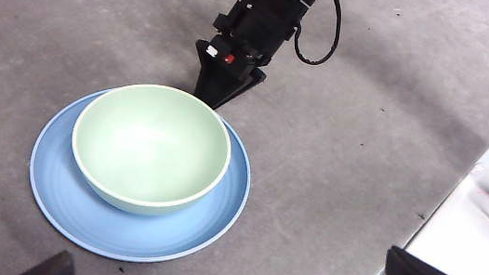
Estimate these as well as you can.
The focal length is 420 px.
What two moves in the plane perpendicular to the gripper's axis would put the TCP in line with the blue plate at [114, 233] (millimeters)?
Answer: left: 103; down: 119
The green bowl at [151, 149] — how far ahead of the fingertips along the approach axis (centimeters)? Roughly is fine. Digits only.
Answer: 30
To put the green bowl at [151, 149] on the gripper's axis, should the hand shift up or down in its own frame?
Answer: down
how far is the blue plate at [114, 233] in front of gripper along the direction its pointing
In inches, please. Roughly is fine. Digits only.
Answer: 9
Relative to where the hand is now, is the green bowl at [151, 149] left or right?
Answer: left
